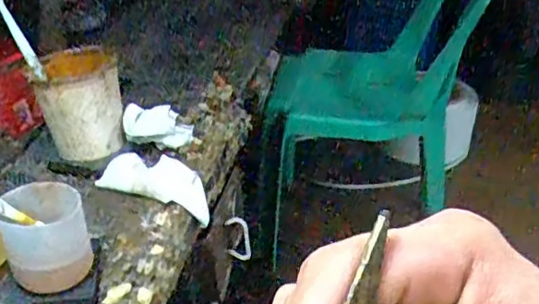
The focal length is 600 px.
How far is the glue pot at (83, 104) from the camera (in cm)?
65.0
